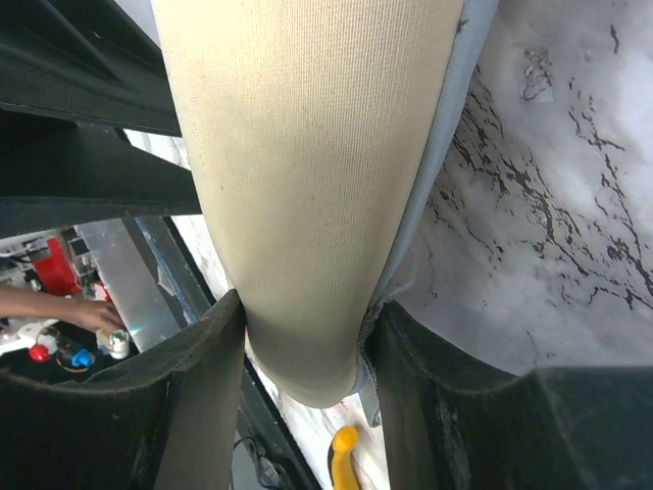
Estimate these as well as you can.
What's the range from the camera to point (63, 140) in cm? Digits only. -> 15.6
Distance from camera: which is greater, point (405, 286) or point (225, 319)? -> point (405, 286)
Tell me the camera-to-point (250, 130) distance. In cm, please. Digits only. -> 8.1
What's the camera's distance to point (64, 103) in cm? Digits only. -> 11.1
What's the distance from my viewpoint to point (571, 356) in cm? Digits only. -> 10.8
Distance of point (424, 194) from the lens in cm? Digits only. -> 9.3
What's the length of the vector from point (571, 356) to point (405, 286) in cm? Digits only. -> 5.6
